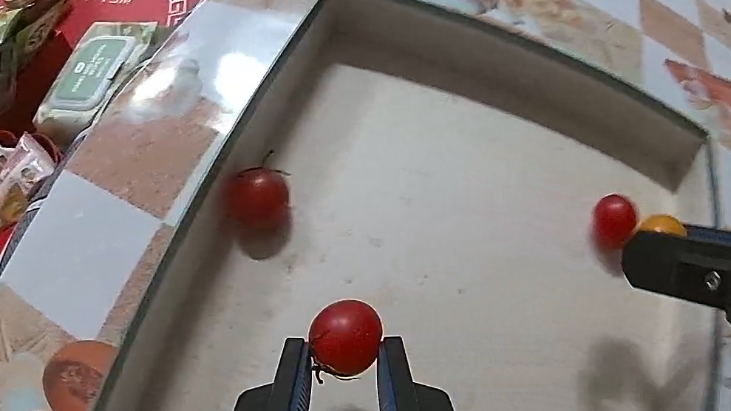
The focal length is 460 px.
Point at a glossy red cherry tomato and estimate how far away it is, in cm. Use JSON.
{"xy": [256, 197], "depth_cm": 16.5}
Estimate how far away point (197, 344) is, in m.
0.161
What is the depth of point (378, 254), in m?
0.178
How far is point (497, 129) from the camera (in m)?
0.205
